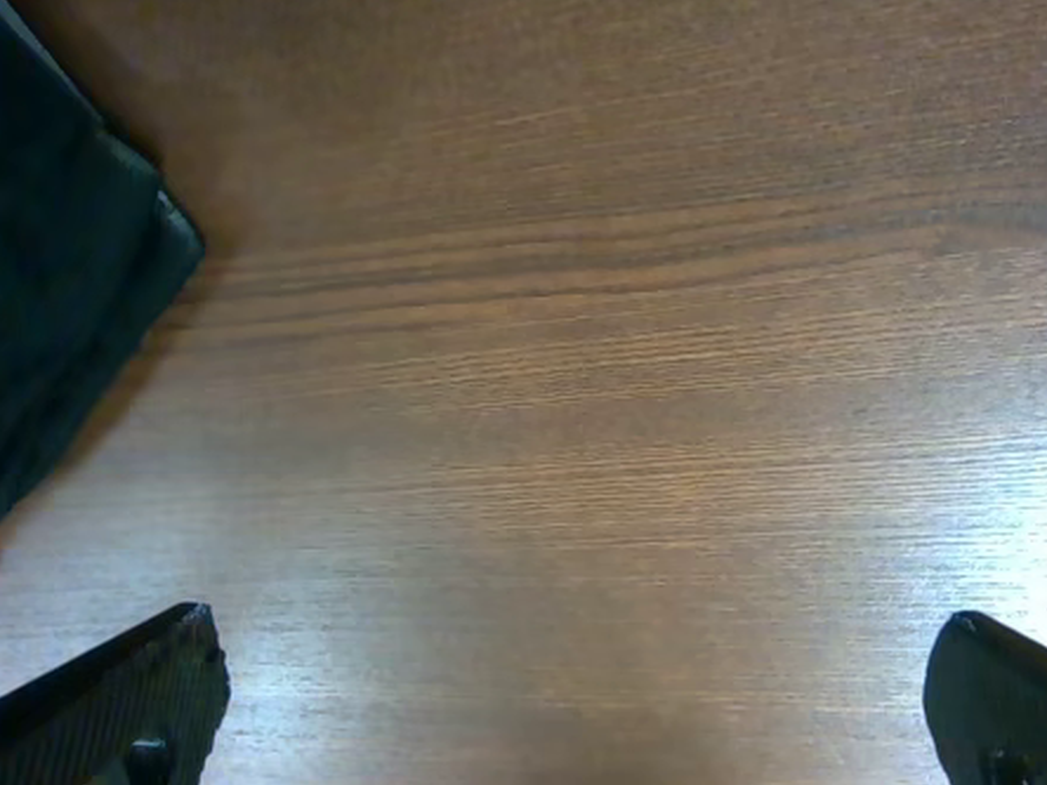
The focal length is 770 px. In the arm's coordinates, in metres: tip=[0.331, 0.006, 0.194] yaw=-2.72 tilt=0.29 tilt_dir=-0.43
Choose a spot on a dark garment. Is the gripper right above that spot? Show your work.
Dark garment: pixel (12, 243)
Spot straight below the gripper: (683, 350)
Error right in the image ≈ -0.290 m
Error up in the image ≈ 0.037 m
Image right, in the arm's axes = (cos(yaw), sin(yaw)) = (cos(-2.72), sin(-2.72)) = (-0.912, -0.409)
Image up, in the arm's axes = (-sin(yaw), cos(yaw)) = (0.409, -0.912)
Move = error right × image right + error up × image up = -0.290 × (-0.912, -0.409) + 0.037 × (0.409, -0.912) = (0.280, 0.085) m
Target = tip + move = (0.331, 0.006) + (0.280, 0.085) = (0.611, 0.091) m
Length of the move = √(0.280² + 0.085²) = 0.293 m
Lined up (within 0.02 m)? 0.293 ≥ 0.02, so no
